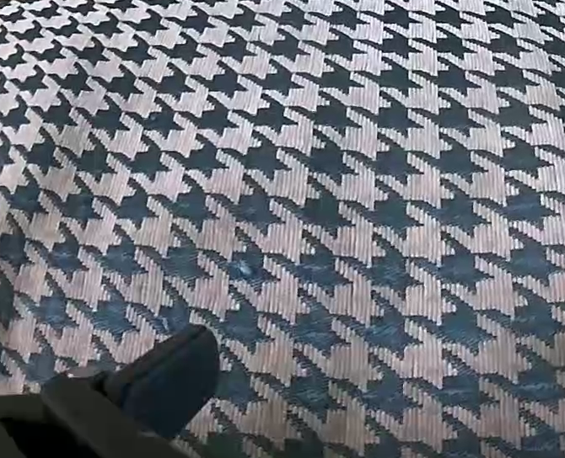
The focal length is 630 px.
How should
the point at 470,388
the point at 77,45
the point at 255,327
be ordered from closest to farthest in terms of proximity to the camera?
the point at 470,388 → the point at 255,327 → the point at 77,45

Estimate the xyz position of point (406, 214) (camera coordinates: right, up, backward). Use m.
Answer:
(0.045, 0.005, -0.225)

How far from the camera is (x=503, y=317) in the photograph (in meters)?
0.197

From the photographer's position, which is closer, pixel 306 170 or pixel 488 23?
pixel 306 170

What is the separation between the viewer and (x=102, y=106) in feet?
0.920

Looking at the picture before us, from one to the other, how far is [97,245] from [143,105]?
73mm

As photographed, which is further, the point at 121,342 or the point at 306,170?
the point at 306,170

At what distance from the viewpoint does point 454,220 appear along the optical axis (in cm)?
22.1

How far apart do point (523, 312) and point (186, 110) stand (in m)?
0.164

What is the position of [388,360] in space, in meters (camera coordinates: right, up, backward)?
(0.033, -0.043, -0.197)

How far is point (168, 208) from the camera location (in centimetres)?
24.3

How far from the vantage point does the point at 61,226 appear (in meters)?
0.246

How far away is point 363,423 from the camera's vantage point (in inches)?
7.34

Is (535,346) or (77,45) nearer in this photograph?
(535,346)

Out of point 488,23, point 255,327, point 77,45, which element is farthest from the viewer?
point 77,45

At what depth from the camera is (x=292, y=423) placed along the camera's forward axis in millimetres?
189

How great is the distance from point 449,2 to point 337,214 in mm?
136

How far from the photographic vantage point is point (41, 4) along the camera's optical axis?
34.4cm

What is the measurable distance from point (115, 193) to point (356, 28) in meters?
0.135

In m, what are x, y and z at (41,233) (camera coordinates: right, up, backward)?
(-0.100, -0.003, -0.246)

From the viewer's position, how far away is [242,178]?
0.245 meters

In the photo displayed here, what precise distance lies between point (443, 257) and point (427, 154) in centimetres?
4.6

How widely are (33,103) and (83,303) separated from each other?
0.118 m
